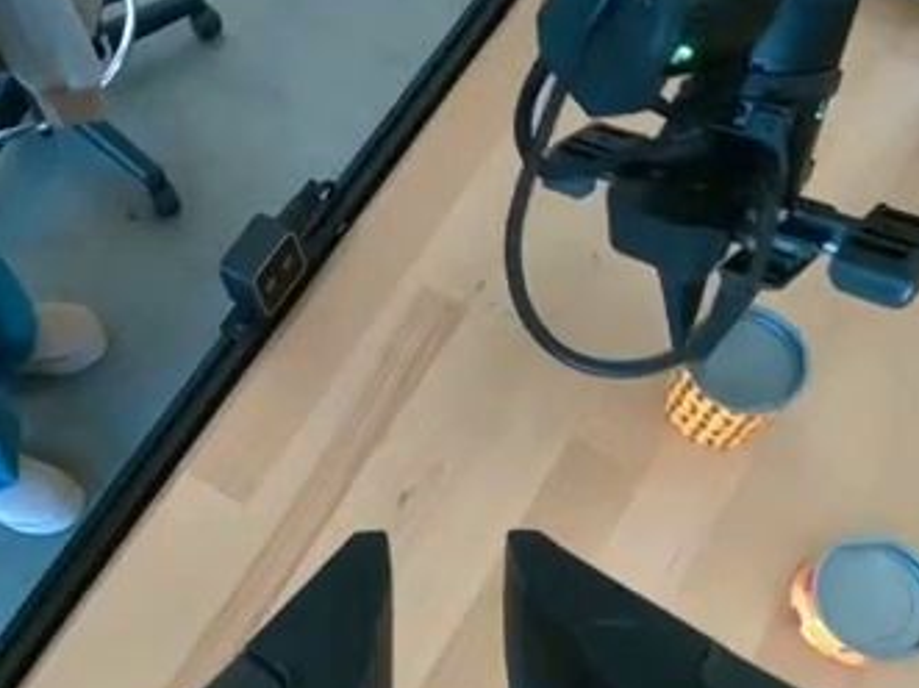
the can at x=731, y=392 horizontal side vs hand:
Right
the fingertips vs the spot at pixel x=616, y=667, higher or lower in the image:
Higher
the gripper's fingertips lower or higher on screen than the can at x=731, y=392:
Lower
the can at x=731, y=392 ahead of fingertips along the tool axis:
14 inches
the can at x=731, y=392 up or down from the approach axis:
Down
